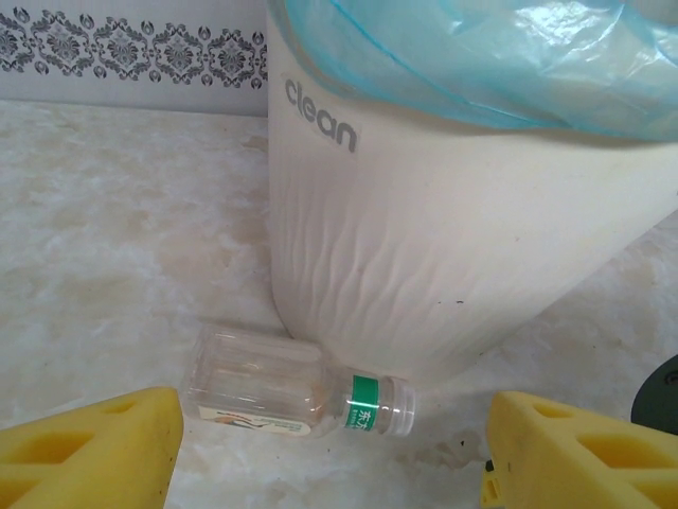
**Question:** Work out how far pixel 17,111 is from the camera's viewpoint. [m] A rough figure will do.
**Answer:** roughly 0.48 metres

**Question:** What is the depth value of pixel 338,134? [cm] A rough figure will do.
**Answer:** roughly 17 centimetres

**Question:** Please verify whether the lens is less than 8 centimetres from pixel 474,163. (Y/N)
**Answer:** N

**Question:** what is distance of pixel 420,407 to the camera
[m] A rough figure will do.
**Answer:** roughly 0.34 metres

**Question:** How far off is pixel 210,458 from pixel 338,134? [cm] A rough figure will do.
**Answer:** roughly 25 centimetres

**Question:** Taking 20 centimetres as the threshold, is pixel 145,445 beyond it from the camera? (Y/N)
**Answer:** N

